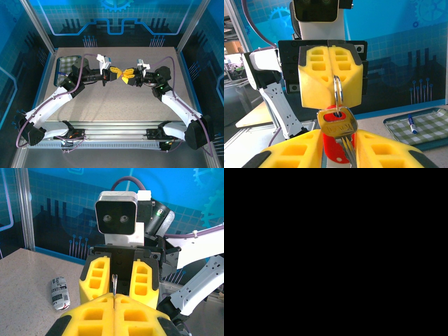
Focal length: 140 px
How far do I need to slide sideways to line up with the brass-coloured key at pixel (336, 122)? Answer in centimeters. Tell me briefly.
Estimate: 0.1 centimeters left.
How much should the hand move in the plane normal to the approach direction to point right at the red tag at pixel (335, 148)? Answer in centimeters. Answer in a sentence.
Move 0.2 centimeters left and 0.7 centimeters down to align with the red tag at pixel (335, 148).
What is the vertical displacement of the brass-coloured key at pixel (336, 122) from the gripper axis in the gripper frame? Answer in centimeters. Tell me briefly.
1.4 centimeters up.
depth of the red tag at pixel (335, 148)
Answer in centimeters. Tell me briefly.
About 9.2 centimeters.
